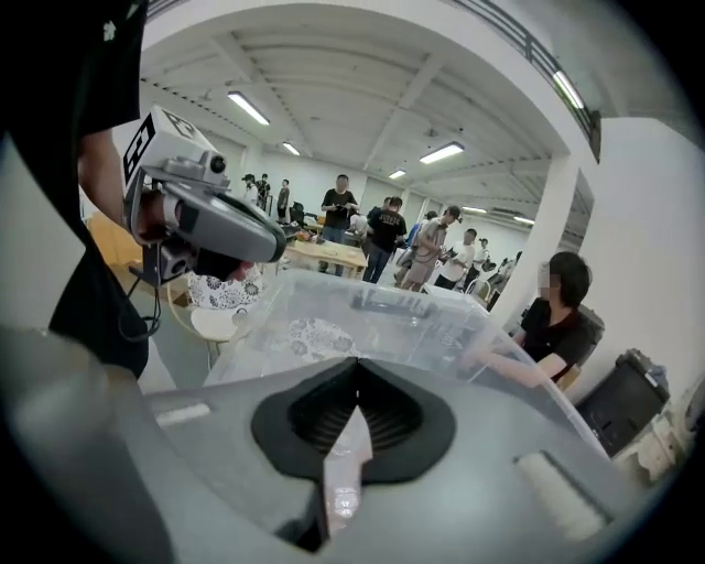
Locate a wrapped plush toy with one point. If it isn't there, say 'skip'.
skip

